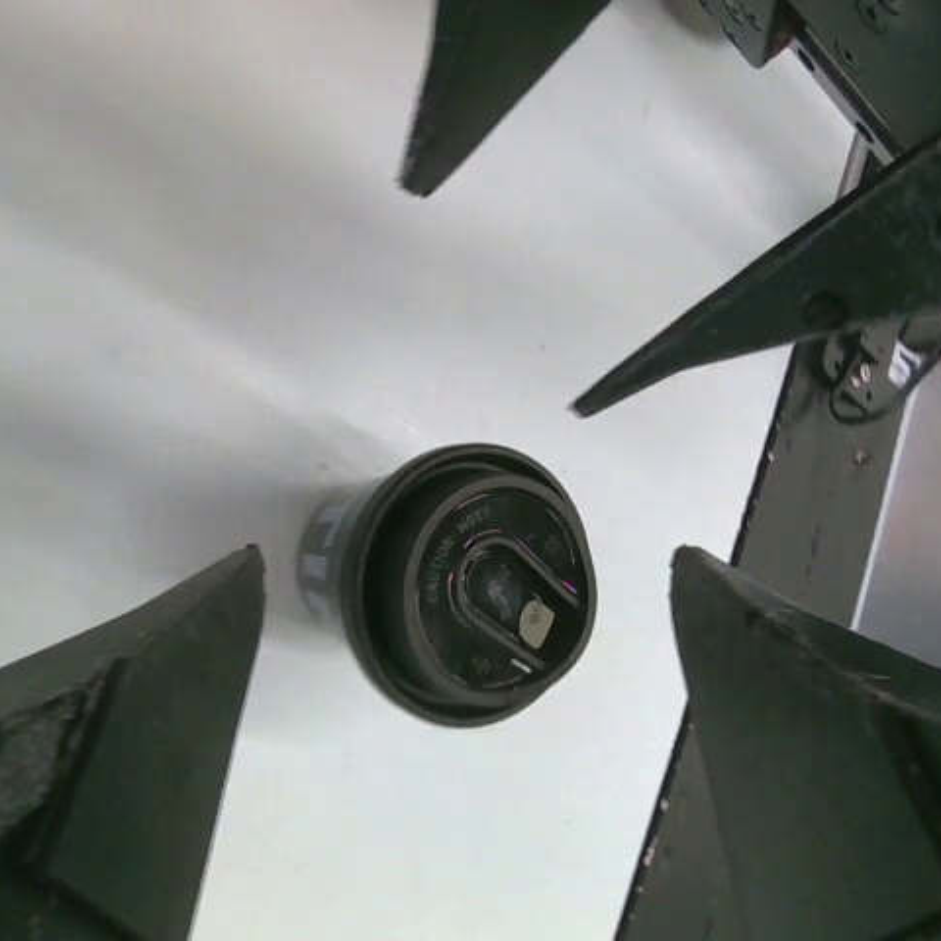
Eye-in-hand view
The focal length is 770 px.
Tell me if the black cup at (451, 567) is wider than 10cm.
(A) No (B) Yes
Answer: A
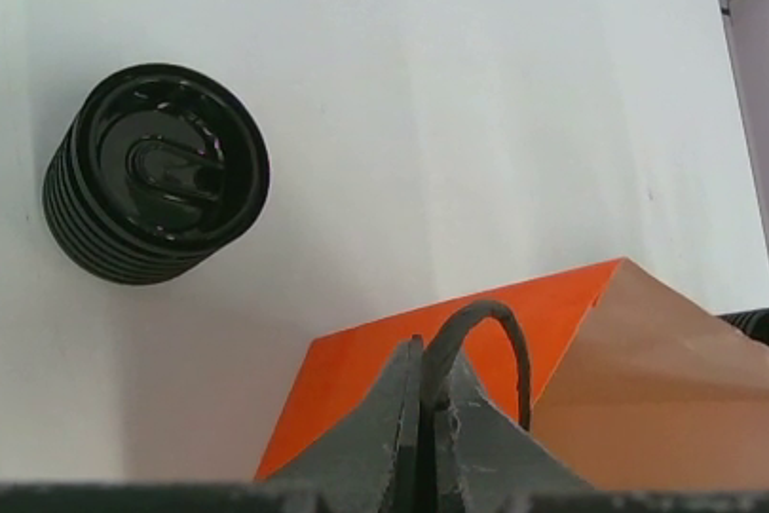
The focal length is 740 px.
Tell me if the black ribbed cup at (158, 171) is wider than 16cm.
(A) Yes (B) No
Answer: B
